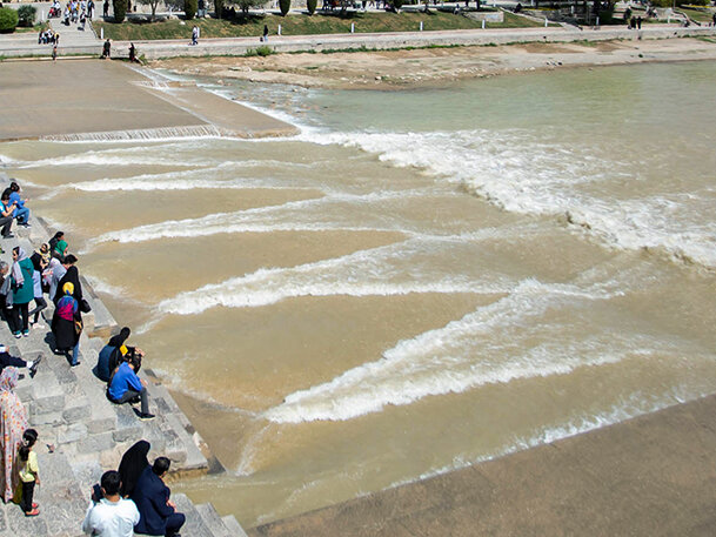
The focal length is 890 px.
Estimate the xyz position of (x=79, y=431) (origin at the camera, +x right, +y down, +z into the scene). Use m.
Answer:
(-2.42, 1.42, 7.55)

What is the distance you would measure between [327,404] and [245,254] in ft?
15.6

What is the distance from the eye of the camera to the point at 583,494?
866 centimetres

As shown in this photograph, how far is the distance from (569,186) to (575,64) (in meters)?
29.7

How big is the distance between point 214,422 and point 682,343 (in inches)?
258

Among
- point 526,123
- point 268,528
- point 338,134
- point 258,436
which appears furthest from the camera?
point 526,123

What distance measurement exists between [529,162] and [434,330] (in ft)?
38.4

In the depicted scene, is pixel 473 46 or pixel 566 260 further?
pixel 473 46

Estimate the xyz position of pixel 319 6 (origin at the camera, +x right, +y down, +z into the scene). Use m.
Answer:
(-2.61, -17.55, 58.41)

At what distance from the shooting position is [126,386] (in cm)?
820

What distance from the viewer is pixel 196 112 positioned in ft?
84.1

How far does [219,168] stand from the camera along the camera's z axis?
1924 centimetres

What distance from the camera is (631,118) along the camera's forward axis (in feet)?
102

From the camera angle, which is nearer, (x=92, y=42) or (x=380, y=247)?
(x=380, y=247)

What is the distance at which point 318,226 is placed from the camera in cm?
1568

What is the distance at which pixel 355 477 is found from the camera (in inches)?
336

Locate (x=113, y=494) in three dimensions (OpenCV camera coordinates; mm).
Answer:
(-1424, 1311, 5100)

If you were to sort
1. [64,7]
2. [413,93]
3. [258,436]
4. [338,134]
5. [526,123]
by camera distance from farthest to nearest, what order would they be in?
[64,7] → [413,93] → [526,123] → [338,134] → [258,436]

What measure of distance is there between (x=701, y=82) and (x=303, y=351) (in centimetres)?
3726

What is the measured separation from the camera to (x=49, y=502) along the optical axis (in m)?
6.44

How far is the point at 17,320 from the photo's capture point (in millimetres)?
9254

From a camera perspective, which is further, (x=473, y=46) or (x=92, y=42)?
(x=473, y=46)

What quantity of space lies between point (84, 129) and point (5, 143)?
232 centimetres
